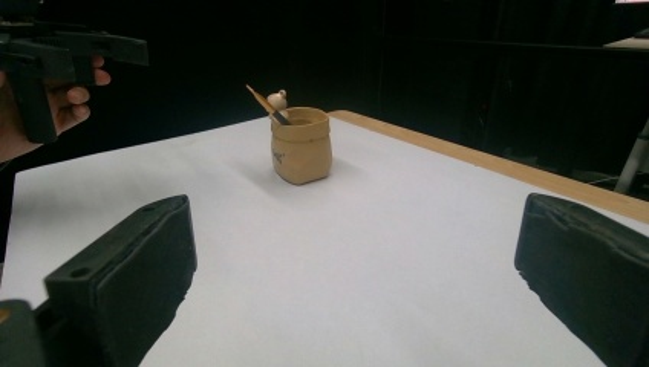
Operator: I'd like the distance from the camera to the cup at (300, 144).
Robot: 38.7 centimeters
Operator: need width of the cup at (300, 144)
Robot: 7.2 centimeters
